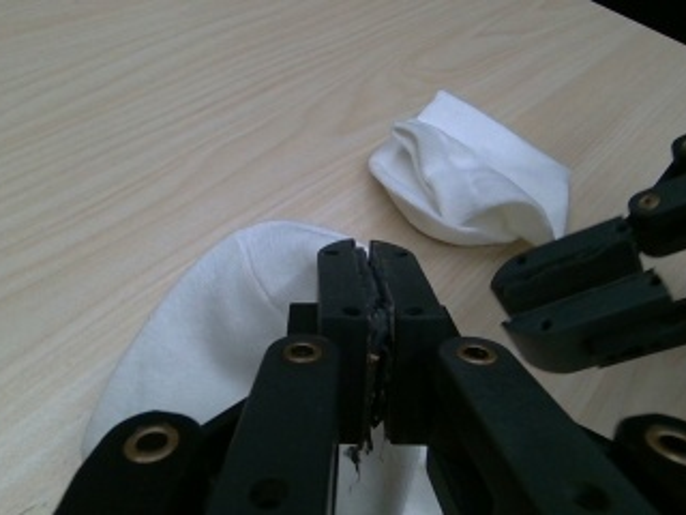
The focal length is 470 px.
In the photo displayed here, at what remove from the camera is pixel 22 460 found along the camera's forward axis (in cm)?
13.4

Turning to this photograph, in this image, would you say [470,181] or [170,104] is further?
[170,104]

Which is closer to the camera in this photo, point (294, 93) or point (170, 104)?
point (170, 104)

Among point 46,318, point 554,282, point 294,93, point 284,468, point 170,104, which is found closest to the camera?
point 284,468

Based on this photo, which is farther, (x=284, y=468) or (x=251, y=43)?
(x=251, y=43)

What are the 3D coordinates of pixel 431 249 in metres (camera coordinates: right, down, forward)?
(0.039, -0.003, 0.207)

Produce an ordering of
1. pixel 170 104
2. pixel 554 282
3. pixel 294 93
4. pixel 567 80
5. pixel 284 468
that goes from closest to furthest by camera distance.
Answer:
pixel 284 468, pixel 554 282, pixel 170 104, pixel 294 93, pixel 567 80

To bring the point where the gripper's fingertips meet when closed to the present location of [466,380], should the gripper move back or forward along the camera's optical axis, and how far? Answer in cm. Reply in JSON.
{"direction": "back", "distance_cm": 5.0}

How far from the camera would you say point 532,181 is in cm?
22.6

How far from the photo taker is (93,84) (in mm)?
240

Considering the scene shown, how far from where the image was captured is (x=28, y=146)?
0.207 metres

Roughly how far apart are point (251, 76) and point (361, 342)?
22.9cm

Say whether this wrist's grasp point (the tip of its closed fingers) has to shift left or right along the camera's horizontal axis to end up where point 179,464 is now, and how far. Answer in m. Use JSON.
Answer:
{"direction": "left", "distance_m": 0.024}

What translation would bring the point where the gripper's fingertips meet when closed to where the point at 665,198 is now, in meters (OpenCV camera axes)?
(0.085, -0.024, 0.018)

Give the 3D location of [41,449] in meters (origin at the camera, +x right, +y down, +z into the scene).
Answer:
(-0.092, 0.058, 0.137)

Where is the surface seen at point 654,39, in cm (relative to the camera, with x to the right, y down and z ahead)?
(24.1, -16.8, 36.7)

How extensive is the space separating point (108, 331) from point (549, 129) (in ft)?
0.833

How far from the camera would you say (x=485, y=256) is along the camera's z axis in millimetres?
210

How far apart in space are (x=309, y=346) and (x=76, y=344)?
0.408 feet

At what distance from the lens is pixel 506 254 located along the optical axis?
0.213 m

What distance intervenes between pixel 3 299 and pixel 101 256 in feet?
0.119

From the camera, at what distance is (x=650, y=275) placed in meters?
0.121

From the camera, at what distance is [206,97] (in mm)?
247

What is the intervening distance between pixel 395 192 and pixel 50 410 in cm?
14.9

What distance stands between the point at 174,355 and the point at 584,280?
0.387 ft

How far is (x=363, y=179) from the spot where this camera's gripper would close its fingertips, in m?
0.123

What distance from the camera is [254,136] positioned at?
23.4 cm
